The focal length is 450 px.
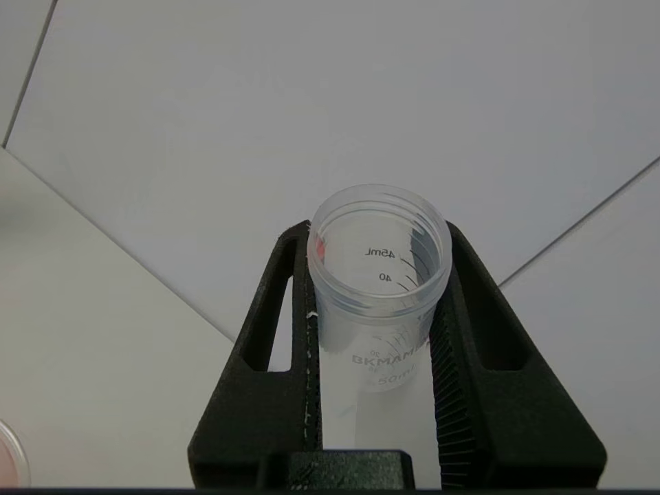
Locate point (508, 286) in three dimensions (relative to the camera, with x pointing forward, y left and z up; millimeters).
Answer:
(334, -134, -29)

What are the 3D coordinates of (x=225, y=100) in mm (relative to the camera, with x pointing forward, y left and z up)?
(334, 78, 110)

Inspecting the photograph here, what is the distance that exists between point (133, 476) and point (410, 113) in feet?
0.979

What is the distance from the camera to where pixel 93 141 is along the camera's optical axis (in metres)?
0.380

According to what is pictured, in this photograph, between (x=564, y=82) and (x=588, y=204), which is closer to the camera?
(x=564, y=82)

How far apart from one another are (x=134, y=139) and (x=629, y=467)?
0.496 meters

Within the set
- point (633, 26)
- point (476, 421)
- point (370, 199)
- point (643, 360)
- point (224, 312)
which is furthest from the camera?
point (224, 312)

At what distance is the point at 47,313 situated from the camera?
322 millimetres

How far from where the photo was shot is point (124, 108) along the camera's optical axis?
359 mm

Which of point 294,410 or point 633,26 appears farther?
point 633,26

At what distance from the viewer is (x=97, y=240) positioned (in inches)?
15.79

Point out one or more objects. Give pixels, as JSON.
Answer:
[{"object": "clear test tube", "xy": [379, 303]}]

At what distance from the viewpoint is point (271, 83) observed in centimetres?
32.1

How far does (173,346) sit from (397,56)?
0.928 ft

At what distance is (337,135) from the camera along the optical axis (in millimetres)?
323

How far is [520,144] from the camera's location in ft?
0.964

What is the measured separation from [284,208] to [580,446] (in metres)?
0.305

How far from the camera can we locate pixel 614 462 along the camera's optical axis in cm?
37.2
